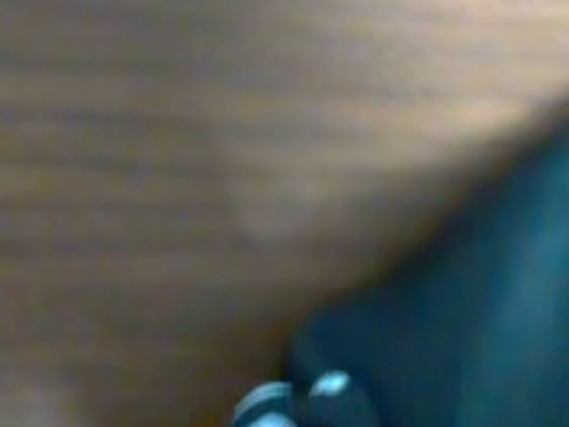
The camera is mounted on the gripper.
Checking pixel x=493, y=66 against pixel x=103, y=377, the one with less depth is pixel x=103, y=377.
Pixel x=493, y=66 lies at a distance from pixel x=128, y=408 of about 8.0 centimeters.
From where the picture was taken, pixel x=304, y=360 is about 13.3 centimeters away.
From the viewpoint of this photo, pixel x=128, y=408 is 12.7 centimeters away.
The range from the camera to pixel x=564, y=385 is 14.6 centimeters.
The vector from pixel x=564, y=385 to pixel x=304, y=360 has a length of 4.5 centimeters.
